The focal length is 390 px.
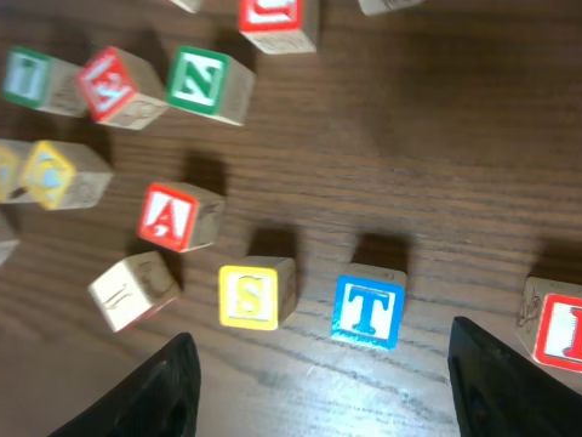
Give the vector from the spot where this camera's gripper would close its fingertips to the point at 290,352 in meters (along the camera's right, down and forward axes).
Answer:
(-0.005, 0.040, 0.124)

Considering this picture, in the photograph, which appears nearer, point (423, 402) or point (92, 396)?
point (423, 402)

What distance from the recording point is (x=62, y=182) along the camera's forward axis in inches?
8.73

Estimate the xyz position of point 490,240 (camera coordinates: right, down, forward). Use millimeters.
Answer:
(95, 11, 182)

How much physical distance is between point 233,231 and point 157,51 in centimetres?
11.4

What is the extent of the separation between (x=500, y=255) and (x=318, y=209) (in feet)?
0.301

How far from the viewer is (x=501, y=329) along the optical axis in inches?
7.22

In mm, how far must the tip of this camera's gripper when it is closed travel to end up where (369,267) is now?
106

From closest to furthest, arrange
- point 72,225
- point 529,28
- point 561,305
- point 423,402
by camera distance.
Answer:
point 561,305, point 529,28, point 423,402, point 72,225

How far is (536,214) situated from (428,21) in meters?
0.105

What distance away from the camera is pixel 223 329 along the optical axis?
0.759 ft

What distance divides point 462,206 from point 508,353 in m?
0.125

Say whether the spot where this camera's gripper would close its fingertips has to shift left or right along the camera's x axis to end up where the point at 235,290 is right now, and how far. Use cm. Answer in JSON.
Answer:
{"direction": "left", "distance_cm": 3.2}

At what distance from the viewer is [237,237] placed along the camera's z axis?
22.4 centimetres

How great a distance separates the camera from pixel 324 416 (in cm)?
21.5

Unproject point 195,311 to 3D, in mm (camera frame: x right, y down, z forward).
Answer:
(-56, 55, 236)

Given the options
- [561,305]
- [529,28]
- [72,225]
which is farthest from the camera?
[72,225]

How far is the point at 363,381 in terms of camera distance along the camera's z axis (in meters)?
0.207

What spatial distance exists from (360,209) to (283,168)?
4.7 cm

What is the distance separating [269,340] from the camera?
0.222m

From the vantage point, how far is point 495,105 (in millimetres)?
177

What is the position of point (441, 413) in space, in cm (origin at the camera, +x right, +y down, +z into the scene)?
(7.7, 9.9, 19.5)

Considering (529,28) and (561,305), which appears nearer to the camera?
(561,305)

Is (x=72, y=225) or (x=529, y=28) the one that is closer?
(x=529, y=28)

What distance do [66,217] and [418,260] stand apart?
0.728 ft

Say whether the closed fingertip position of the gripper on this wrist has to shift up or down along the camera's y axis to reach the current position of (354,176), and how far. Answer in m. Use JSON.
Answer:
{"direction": "up", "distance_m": 0.056}

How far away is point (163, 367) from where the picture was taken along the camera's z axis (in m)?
0.078
